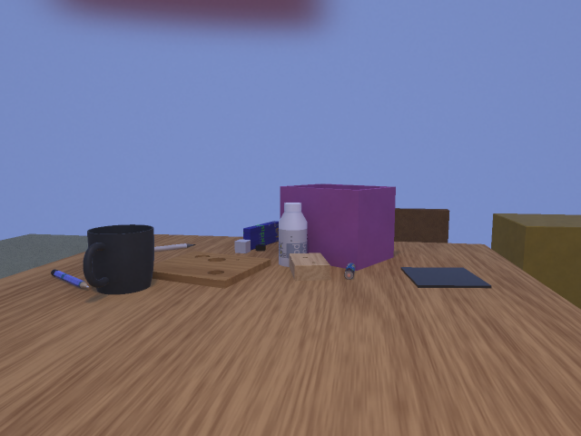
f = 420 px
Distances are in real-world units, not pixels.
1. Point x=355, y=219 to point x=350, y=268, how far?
8.3 centimetres.
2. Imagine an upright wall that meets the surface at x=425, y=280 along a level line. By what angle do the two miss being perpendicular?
0°.
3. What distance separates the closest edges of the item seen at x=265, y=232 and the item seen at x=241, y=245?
0.7 centimetres.
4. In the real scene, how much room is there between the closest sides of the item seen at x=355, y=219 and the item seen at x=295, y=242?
0.5 centimetres.
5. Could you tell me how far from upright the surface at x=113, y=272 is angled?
6°.
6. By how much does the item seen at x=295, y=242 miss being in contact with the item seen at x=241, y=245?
9.6 centimetres.
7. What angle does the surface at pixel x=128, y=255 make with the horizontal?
88°.
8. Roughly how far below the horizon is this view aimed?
8°.
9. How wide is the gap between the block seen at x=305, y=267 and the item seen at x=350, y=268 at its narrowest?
2.2 centimetres.
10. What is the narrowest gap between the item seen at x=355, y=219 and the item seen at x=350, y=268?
0.7 centimetres.
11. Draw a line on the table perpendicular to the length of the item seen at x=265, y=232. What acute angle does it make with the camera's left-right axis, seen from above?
28°.
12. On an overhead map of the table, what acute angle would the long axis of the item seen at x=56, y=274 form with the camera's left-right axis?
41°.
